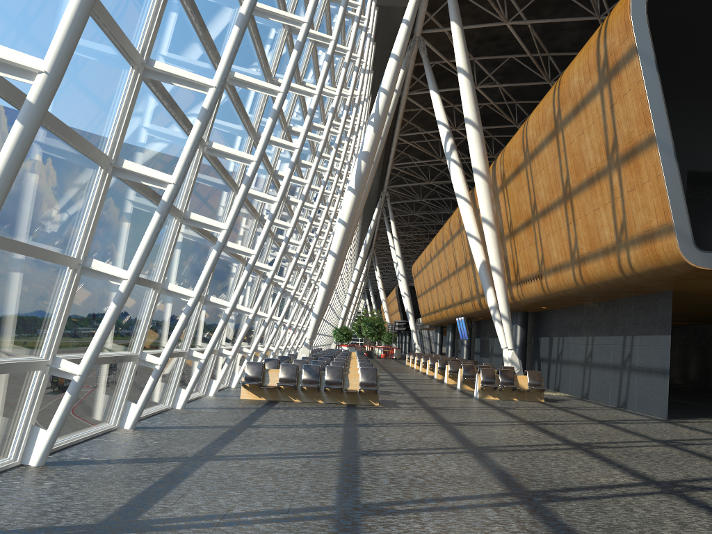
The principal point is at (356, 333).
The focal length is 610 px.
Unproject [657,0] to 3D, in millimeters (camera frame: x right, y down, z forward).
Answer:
(5660, -6257, 11512)

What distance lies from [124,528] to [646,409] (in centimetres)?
1409

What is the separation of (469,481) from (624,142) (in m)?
8.36

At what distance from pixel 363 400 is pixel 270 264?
20.6 feet

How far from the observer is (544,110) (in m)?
15.7

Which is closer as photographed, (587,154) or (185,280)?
(185,280)

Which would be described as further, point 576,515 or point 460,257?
point 460,257

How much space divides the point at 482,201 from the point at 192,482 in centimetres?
1721

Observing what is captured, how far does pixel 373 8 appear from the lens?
2012 centimetres

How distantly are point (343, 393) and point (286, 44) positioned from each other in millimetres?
7636

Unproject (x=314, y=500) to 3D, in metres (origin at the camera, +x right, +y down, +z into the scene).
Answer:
(-0.38, 1.54, 5.64)

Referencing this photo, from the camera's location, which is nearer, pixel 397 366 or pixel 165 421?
pixel 165 421

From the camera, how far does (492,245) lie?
21342 mm

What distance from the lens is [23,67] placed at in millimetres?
3828

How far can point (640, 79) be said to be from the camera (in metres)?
10.9

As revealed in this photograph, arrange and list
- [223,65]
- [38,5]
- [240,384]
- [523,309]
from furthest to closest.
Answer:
[523,309], [240,384], [223,65], [38,5]

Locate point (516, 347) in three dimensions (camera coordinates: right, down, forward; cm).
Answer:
(664, 57, 2541)

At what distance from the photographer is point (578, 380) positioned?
66.1ft

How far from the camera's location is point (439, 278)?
37.6m

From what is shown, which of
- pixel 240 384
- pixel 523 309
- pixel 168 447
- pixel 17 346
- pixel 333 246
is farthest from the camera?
pixel 523 309

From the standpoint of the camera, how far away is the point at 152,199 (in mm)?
8067

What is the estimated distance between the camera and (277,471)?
6.82 meters

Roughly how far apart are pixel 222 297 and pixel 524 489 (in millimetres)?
8991
